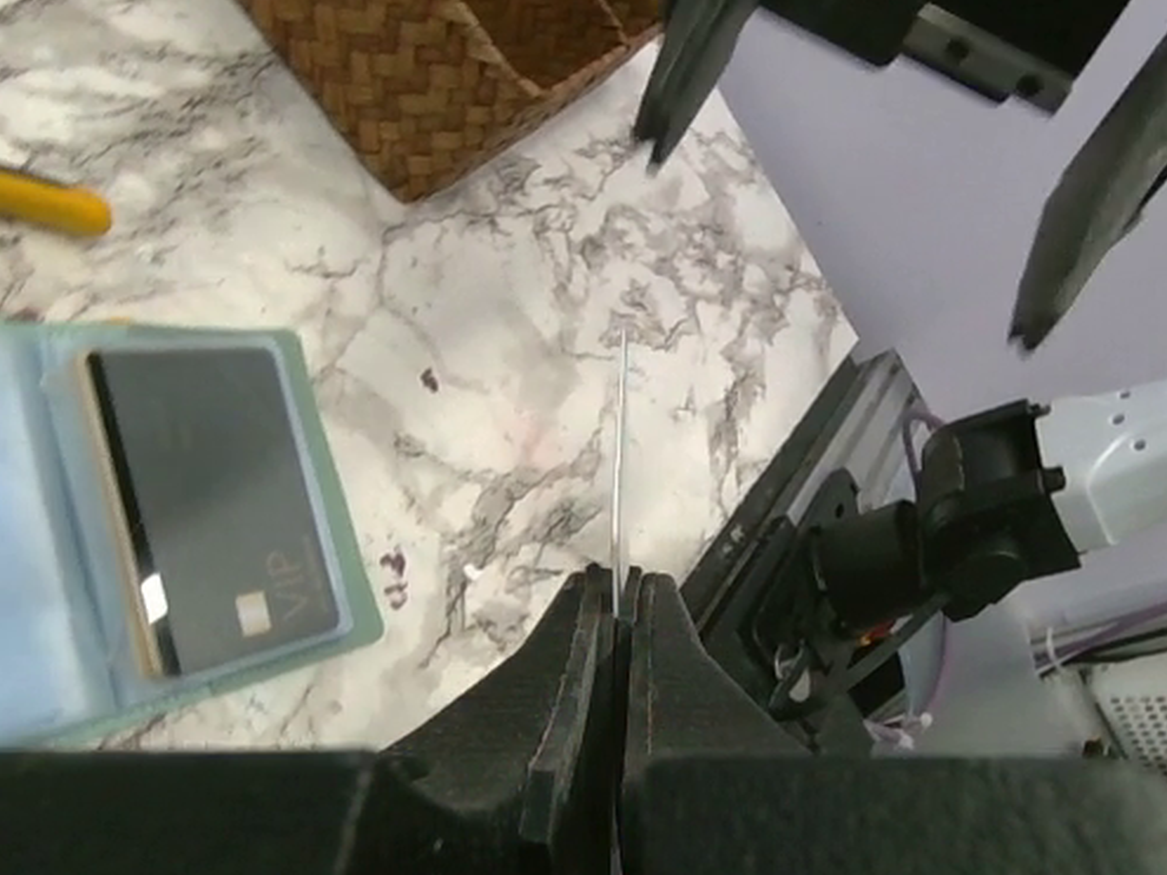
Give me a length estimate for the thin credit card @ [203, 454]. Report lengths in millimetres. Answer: 86 mm
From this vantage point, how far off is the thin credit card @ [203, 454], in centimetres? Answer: 25.0 cm
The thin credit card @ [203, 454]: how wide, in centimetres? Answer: 5.1 cm
